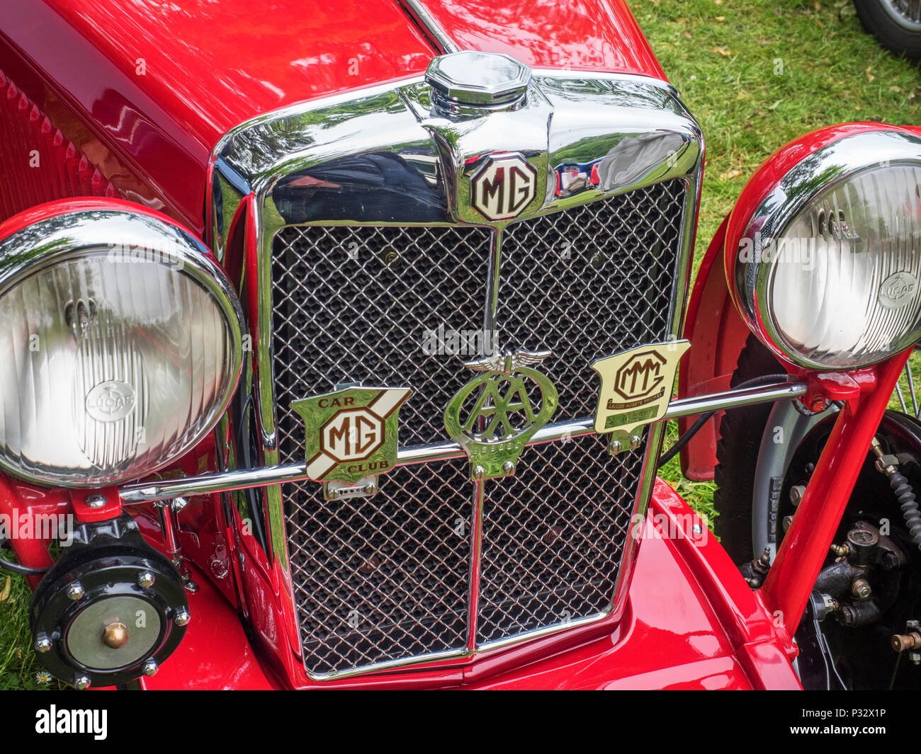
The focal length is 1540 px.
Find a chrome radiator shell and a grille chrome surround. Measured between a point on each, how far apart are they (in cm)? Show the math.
Chrome radiator shell: at (503, 310), depth ≈ 138.7 cm
Grille chrome surround: at (414, 193), depth ≈ 129.6 cm
Difference across the image ≈ 12.2 cm
Depth difference = 138.7 − 129.6 = 9.1 cm
Total distance = √(difference across the image² + depth difference²) = √(12.2² + 9.1²) = 15.2 cm
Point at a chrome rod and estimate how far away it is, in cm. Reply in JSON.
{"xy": [441, 451], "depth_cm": 142.8}
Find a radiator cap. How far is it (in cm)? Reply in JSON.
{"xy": [478, 78], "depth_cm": 130.0}
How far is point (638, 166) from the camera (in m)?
1.367
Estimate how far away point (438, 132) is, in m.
1.289
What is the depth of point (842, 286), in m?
1.409
